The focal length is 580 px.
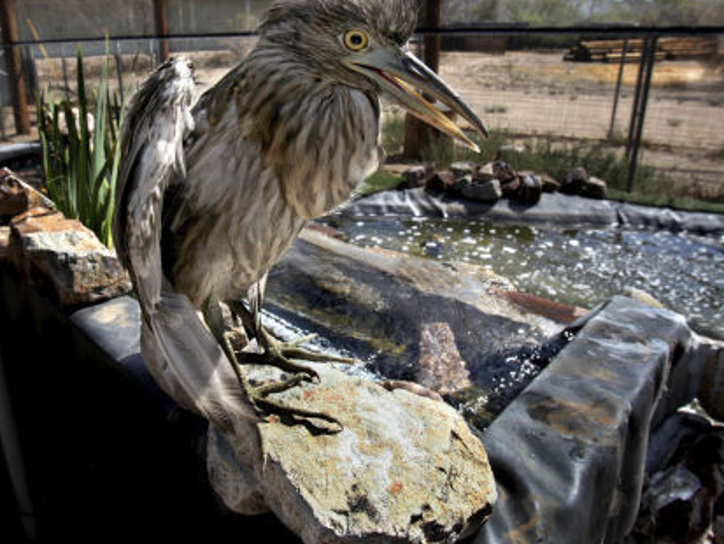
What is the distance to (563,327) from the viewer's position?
2.57 m

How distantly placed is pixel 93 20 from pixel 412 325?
8.95 meters

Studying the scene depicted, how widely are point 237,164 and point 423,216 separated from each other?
4.27 m

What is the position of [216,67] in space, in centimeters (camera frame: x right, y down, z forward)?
(-138, -194, 537)

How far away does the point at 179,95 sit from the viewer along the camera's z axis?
1.09 m

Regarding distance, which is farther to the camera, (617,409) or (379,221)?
(379,221)

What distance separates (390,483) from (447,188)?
4.68 meters

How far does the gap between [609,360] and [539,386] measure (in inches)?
10.7

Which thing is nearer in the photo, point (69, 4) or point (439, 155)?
point (439, 155)

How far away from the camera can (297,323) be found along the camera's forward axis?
2.59 meters

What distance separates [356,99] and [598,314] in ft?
4.01

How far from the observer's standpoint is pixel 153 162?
104 cm

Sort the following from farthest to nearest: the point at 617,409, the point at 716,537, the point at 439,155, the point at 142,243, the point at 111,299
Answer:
the point at 439,155 > the point at 716,537 > the point at 111,299 > the point at 617,409 > the point at 142,243

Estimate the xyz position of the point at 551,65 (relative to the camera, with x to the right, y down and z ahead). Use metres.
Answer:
(4.51, -4.95, 14.16)

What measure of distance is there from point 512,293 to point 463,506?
2.03 meters

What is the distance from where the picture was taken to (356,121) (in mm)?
1163

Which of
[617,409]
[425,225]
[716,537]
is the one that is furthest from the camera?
[425,225]

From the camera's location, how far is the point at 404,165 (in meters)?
7.31

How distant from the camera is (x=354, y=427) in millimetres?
1230

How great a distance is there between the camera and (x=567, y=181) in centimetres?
564

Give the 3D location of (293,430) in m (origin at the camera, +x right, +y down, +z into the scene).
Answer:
(-0.14, 0.33, 1.19)

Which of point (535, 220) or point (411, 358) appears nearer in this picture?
point (411, 358)

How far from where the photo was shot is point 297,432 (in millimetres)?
1184
